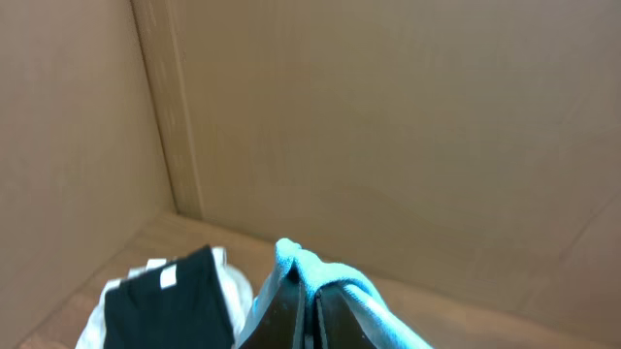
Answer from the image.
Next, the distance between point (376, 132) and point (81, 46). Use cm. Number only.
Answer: 53.8
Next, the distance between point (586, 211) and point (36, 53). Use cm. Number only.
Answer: 93.7
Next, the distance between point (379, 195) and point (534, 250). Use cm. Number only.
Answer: 31.9
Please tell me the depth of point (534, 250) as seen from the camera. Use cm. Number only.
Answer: 61.7
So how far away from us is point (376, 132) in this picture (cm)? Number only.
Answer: 58.1
